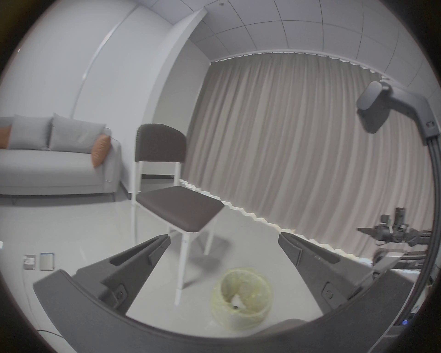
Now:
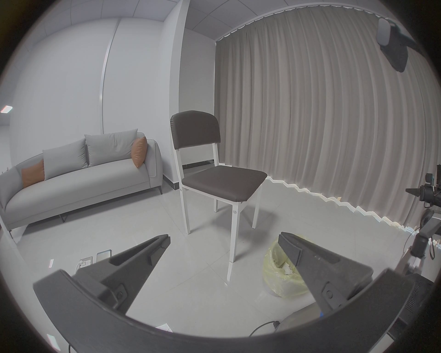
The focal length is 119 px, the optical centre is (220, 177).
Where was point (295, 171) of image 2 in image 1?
[254, 201]
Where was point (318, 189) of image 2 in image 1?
[273, 220]
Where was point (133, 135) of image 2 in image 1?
[99, 129]
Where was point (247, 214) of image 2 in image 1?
[200, 239]
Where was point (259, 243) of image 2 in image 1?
[211, 271]
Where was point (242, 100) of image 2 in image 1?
[218, 124]
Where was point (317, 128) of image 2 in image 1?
[280, 165]
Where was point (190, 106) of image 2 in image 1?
[164, 118]
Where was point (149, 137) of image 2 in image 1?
[114, 138]
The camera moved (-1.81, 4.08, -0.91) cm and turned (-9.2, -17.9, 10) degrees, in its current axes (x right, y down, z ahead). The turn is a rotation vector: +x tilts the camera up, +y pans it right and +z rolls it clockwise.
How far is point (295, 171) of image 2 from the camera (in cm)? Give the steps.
Same point in image 1: (254, 201)
Lens distortion: too large to triangulate
Estimated depth ≈ 149.7 cm
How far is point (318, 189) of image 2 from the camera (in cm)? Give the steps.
Same point in image 1: (273, 220)
Lens distortion: too large to triangulate
Estimated depth ≈ 127.0 cm
